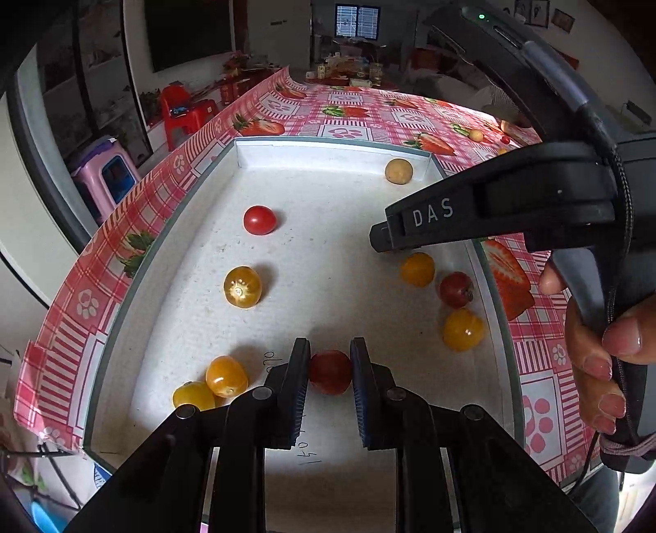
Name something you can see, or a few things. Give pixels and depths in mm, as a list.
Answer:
- dark red tomato (330,371): 110 mm
- white tray (328,146): 228 mm
- yellow tomato (417,269): 149 mm
- tan round fruit (399,171): 221 mm

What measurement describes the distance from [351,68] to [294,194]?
6.401ft

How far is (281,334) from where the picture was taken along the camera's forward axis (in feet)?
0.447

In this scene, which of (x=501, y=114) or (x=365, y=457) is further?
(x=501, y=114)

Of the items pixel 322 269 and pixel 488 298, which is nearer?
pixel 488 298

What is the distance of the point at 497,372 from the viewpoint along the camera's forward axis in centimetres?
10.7

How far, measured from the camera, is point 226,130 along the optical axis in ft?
0.855

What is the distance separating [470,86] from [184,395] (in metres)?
2.823

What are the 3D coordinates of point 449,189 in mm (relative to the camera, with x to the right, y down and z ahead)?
(33, -25, 61)

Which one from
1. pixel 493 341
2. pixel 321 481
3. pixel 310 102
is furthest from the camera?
pixel 310 102

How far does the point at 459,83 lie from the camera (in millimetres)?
1618

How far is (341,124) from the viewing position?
34.2 centimetres

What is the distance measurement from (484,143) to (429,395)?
0.469 metres

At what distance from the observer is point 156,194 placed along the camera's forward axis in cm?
16.6

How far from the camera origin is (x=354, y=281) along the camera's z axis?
16.0 centimetres

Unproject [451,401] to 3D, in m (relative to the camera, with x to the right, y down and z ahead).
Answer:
(0.066, 0.066, 0.116)

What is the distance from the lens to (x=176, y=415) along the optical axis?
6.2 cm

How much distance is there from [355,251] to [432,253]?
0.195ft
